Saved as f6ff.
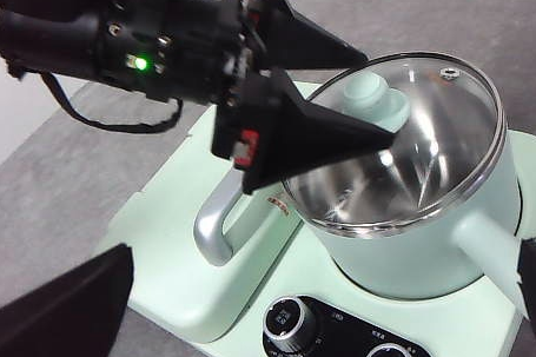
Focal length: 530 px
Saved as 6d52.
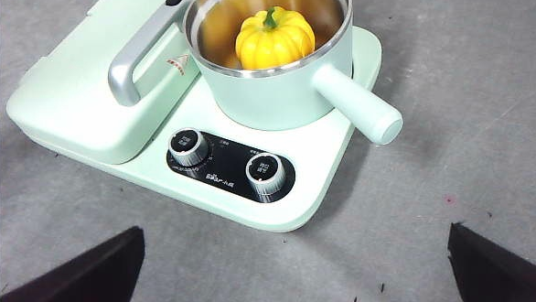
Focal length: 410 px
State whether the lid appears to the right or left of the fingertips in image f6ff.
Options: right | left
right
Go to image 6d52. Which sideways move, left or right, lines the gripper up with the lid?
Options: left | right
left
